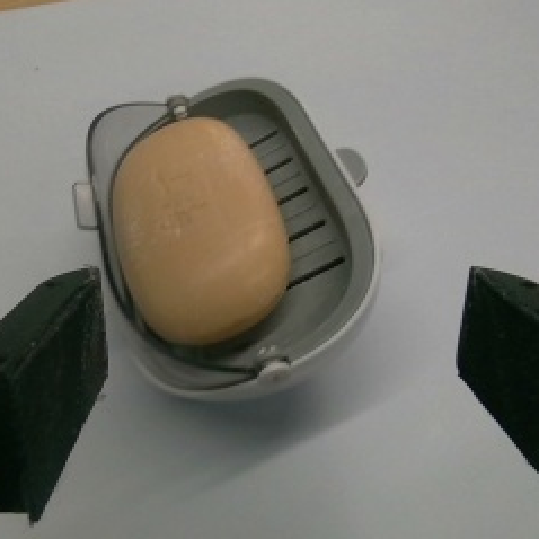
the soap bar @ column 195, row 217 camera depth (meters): 0.157
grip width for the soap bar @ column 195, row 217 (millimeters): 54
